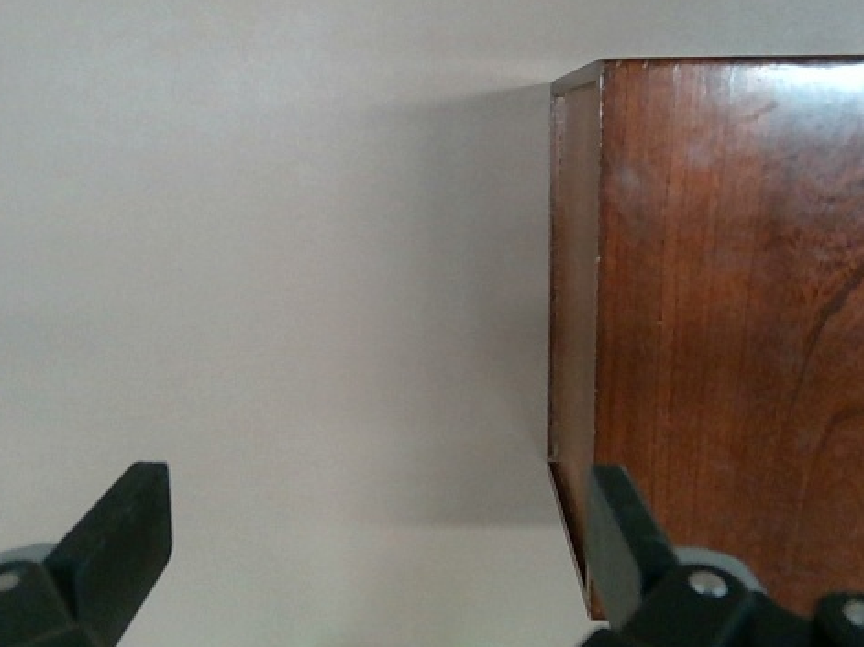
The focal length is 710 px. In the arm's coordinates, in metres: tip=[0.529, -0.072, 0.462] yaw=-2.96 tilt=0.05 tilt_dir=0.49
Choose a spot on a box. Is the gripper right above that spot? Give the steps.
Box: at (784, 336)
Going straight down, the gripper lands at: (438, 248)
Gap right in the picture ≈ 0.206 m
Gap up in the picture ≈ -0.028 m
Picture right, in the arm's axes = (cos(yaw), sin(yaw)) = (cos(-2.96), sin(-2.96)) = (-0.984, -0.181)
Picture up, in the arm's axes = (-sin(yaw), cos(yaw)) = (0.181, -0.984)
Move = gap right × picture right + gap up × picture up = 0.206 × (-0.984, -0.181) + (-0.028) × (0.181, -0.984) = (-0.208, -0.010) m
New position = tip + move = (0.529, -0.072) + (-0.208, -0.010) = (0.321, -0.082) m
Distance to move = √((-0.208)² + (-0.010)²) = 0.208 m
Lined up (within 0.02 m)? 0.208 ≥ 0.02, so no
